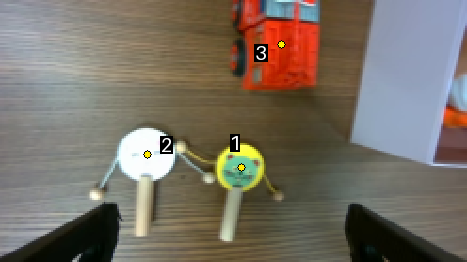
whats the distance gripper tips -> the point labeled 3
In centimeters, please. around 12.7 centimeters
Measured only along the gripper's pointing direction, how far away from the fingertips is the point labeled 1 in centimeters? around 12.8 centimeters
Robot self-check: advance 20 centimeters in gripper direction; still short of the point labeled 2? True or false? false
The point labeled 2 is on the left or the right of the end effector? left
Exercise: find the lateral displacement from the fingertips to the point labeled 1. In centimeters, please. right 0.8 centimeters
